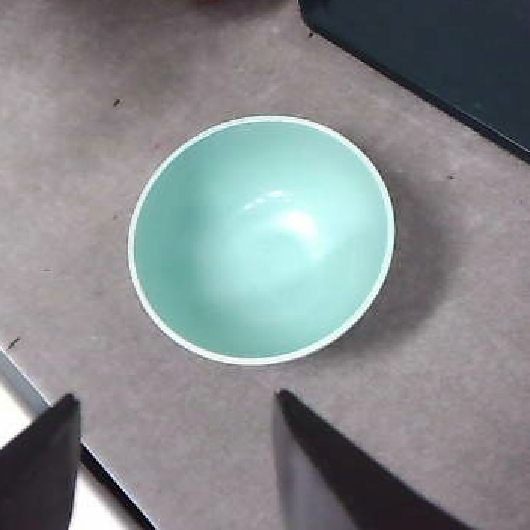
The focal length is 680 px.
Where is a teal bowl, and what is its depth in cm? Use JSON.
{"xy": [262, 232], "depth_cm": 36.1}
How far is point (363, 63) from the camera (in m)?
0.38
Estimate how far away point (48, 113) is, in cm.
43.2
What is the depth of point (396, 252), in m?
0.34
